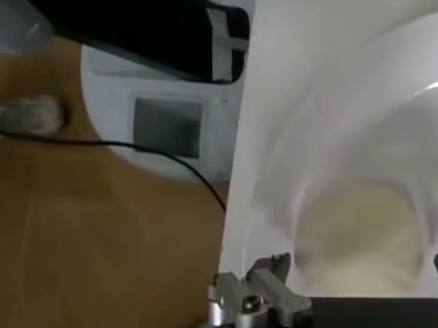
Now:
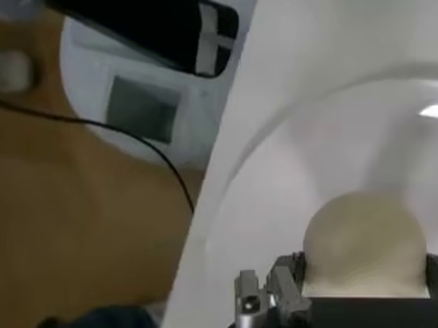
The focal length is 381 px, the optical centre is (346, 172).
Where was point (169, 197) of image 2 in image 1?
[208, 214]
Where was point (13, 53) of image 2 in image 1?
[42, 97]
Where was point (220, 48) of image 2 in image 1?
[235, 51]
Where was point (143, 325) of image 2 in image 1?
out of view
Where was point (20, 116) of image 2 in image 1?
[57, 156]
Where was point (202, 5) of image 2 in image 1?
[209, 10]
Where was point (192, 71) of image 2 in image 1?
[210, 79]
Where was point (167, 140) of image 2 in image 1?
[196, 155]
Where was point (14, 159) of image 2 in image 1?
[58, 198]
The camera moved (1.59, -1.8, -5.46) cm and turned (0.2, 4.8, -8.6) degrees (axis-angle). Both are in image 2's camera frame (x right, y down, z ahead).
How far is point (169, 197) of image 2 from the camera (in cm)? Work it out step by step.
Same point in image 1: (208, 214)
Lens distortion: small
With the camera's turn undone = (208, 214) rotated by (-0.2, -4.8, 8.6) degrees = (166, 193)
Parallax in y = 193 - 197 = -4 px, too small to triangulate
Estimated depth ≈ 110.1 cm
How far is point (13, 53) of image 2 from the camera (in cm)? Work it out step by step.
Same point in image 1: (42, 97)
Lens distortion: small
With the camera's turn undone = (42, 97) rotated by (-0.2, -4.8, 8.6) degrees = (2, 43)
Parallax in x = 2 - 13 = -11 px
Pixels from centre = 2 - 346 = -344 px
Depth = (focal length · move right - pixels from centre · move ahead) / parallax = (381 · 1.59 - (-344) · (-5.46)) / (-11) = (605.79 - 1878.24) / (-11) = -1272.45 / (-11) = 115.7 cm
